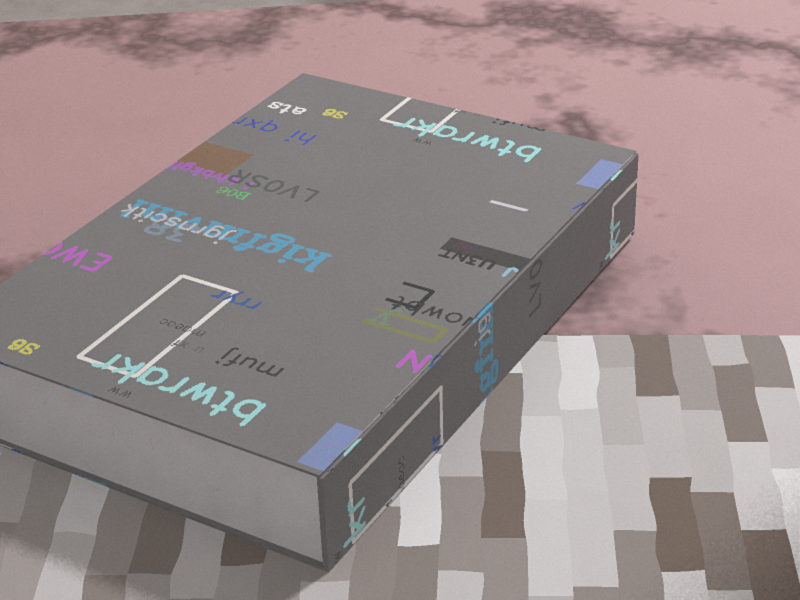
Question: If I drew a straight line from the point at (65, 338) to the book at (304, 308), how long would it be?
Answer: Around 7.6 centimetres.

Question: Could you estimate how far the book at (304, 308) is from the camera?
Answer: Around 54.2 centimetres.

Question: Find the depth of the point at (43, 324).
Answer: Around 53.9 centimetres.

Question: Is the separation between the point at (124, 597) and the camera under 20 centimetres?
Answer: No.

